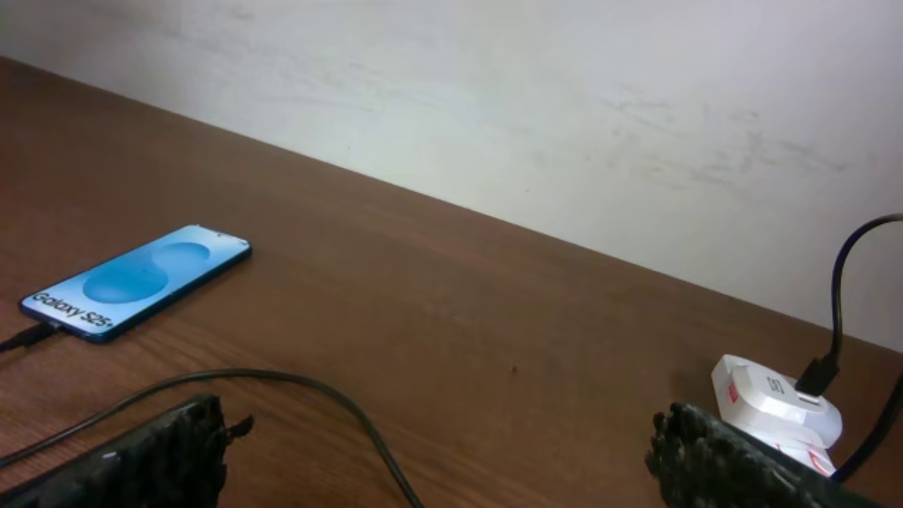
The separation between the fingertips and the phone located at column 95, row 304 measures 34.6 centimeters.
